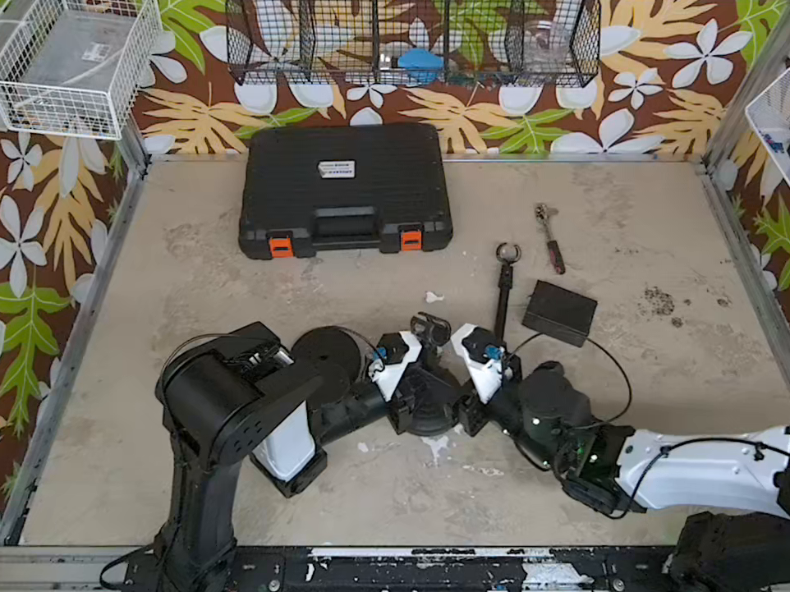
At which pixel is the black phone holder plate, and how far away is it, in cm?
(562, 314), 96.0 cm
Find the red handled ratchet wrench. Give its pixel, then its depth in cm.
(542, 211), 112.0 cm
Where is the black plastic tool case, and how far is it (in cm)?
(306, 188), 108.7 cm
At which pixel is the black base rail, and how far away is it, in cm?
(193, 589), 64.0 cm
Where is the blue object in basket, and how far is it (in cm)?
(423, 66), 96.5 cm
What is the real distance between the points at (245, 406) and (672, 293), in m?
0.801
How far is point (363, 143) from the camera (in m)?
1.191
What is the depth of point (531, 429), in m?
0.651
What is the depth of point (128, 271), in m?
1.070
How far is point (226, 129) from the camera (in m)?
1.229
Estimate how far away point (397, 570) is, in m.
0.774
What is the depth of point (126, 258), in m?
1.093
